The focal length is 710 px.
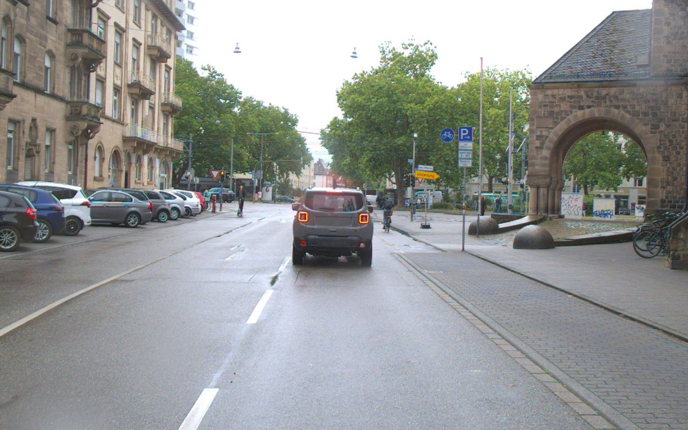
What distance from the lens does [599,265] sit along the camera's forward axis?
15.7 metres

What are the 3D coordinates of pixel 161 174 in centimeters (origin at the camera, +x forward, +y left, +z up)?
(6085, 1576, 334)

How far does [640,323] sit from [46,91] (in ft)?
110

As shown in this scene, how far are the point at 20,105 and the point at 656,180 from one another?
29.1 meters

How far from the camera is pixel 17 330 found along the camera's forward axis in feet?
25.4

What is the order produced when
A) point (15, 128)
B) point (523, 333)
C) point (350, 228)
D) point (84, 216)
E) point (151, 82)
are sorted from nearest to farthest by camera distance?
point (523, 333)
point (350, 228)
point (84, 216)
point (15, 128)
point (151, 82)

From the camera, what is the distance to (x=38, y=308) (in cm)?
919

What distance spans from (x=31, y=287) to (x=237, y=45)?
101 feet

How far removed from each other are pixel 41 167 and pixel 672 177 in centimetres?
2984

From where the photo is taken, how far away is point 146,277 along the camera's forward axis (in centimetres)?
1257

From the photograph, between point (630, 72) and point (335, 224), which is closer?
point (335, 224)

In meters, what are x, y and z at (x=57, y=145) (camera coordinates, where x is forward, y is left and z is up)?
(36.49, 14.82, 3.44)

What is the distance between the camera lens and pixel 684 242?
49.9ft

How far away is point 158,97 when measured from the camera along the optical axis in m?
58.1

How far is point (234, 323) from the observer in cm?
825

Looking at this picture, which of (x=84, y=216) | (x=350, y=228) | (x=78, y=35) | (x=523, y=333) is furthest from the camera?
(x=78, y=35)

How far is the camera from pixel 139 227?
1161 inches

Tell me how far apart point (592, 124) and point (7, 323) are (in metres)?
35.0

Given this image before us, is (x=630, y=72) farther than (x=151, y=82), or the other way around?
(x=151, y=82)

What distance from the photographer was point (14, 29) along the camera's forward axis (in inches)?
1132

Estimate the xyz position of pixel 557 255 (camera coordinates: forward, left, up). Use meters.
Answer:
(18.55, -5.61, -1.02)

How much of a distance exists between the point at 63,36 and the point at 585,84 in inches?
1042

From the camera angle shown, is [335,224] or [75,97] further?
[75,97]
